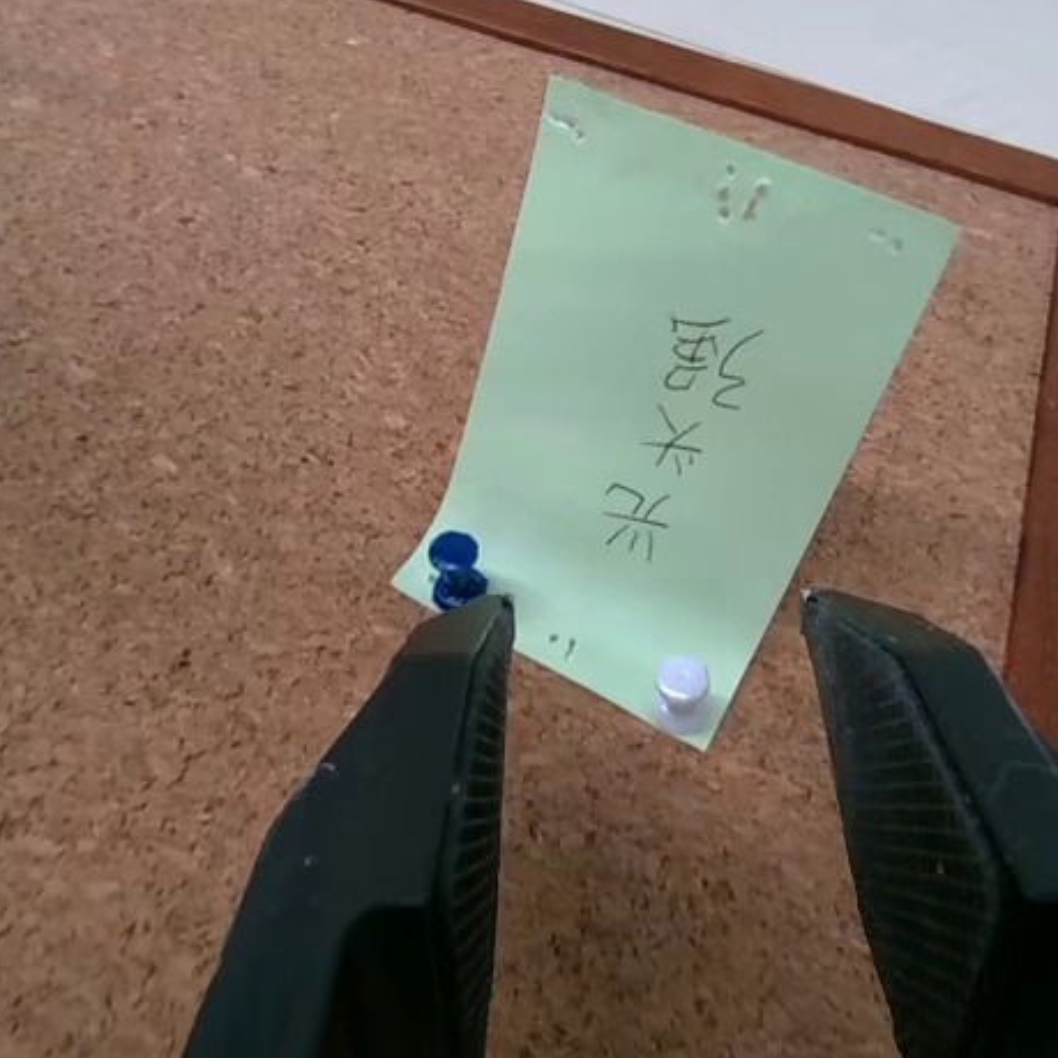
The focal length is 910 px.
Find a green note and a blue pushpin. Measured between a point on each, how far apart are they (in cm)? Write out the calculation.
Green note: at (708, 310), depth ≈ 11.4 cm
Blue pushpin: at (452, 552), depth ≈ 12.2 cm
Gap in the image plane ≈ 4.5 cm
Depth gap = 12.2 - 11.4 = 0.8 cm
Total distance = sqrt(gap in the image plane^2 + depth gap^2) = sqrt(4.5^2 + 0.8^2) = 4.6 cm
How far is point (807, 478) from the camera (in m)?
0.117
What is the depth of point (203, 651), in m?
0.122
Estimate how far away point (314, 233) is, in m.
0.174
